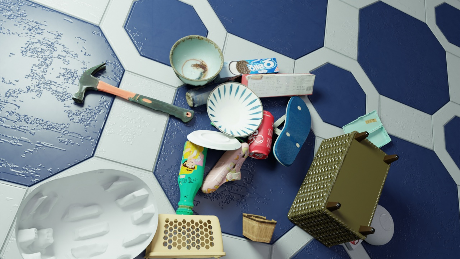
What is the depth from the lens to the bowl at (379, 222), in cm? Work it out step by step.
Edge pixels: (385, 208), (372, 245)
Physical size parallel to the image plane ≈ 12.6 cm
Size in pixels = √((385 - 372)² + (245 - 208)²) = 39 px
Focal length ≈ 330 px
Distance = focal length · physical size / size in pixels = 330 · 12.6 / 39 = 106.6 cm
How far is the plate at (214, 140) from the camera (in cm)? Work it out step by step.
Edge pixels: (187, 136), (241, 144)
Physical size parallel to the image plane ≈ 15.7 cm
Size in pixels = √((241 - 187)² + (144 - 136)²) = 55 px
Distance = focal length · physical size / size in pixels = 330 · 15.7 / 55 = 94.2 cm
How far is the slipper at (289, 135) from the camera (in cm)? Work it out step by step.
Edge pixels: (305, 103), (275, 158)
Physical size parallel to the image plane ≈ 20.4 cm
Size in pixels = √((305 - 275)² + (158 - 103)²) = 63 px
Distance = focal length · physical size / size in pixels = 330 · 20.4 / 63 = 106.9 cm
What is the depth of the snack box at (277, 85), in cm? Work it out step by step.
Edge pixels: (241, 82), (314, 81)
Physical size parallel to the image plane ≈ 24.6 cm
Size in pixels = √((314 - 241)² + (82 - 81)²) = 73 px
Distance = focal length · physical size / size in pixels = 330 · 24.6 / 73 = 111.2 cm
